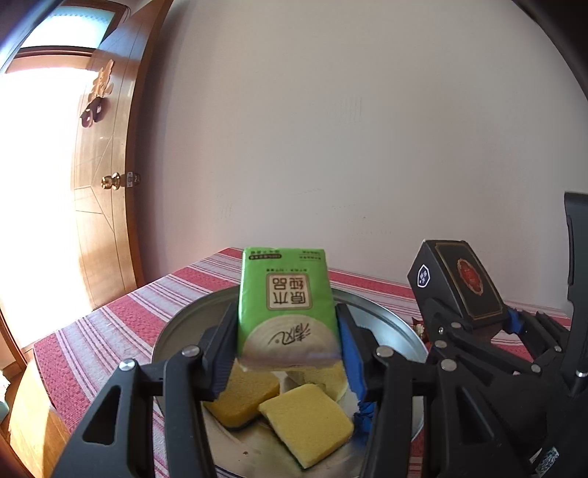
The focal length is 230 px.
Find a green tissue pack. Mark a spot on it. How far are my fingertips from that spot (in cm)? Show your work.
Where the fingertips would meet: pixel (286, 309), depth: about 13.1 cm
Green tissue pack: pixel (289, 327), depth: about 9.5 cm
Forward = object depth - fingertip depth = 9.5 - 13.1 = -3.6 cm
Right of the fingertips: about 0.1 cm
Down from the fingertips: about -0.1 cm
Straight-line distance = sqrt(forward^2 + right^2 + down^2) = sqrt((-3.6)^2 + 0.1^2 + (-0.1)^2) = 3.6 cm
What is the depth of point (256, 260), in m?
0.121
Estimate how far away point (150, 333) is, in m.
0.258
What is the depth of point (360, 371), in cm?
6.9
